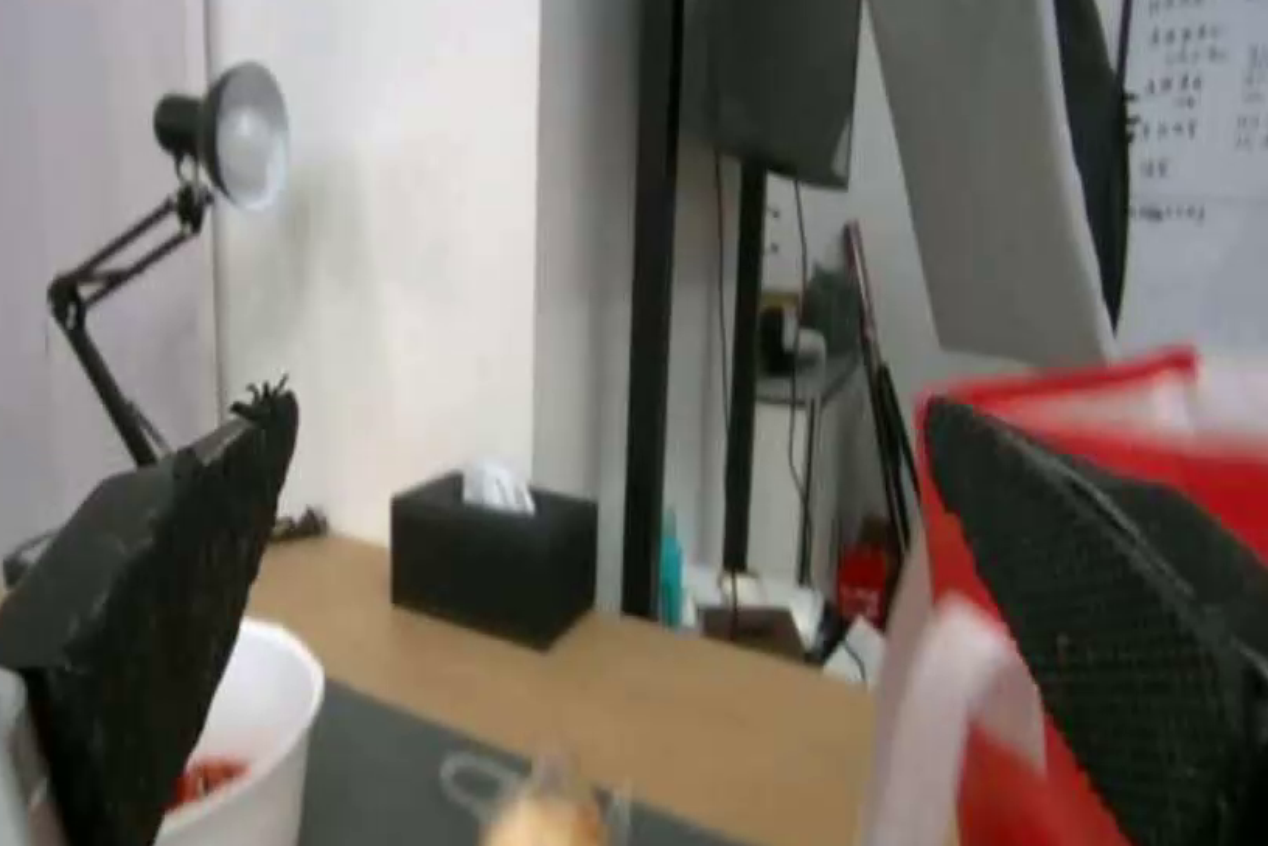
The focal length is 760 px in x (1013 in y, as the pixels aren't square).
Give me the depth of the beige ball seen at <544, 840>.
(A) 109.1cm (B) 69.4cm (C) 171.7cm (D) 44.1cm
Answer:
D
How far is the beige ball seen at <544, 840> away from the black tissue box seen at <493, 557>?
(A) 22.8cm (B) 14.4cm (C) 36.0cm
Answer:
C
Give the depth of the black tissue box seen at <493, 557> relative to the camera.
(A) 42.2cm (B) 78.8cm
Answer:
B
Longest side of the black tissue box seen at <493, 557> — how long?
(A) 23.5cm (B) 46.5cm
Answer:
A
